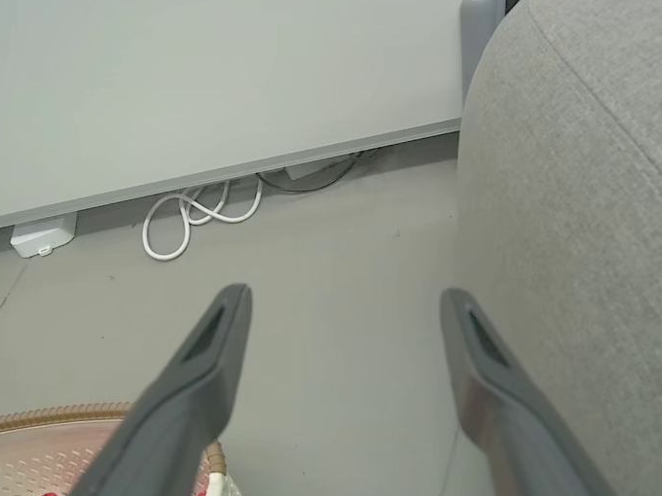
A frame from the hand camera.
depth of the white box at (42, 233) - 0.778 meters
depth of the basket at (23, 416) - 0.363 meters
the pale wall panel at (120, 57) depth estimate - 0.593 meters
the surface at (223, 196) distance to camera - 0.777 meters
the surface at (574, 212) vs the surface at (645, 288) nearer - the surface at (645, 288)
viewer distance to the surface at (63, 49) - 0.582 meters
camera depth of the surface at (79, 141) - 0.668 meters
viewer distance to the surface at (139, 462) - 0.066 meters
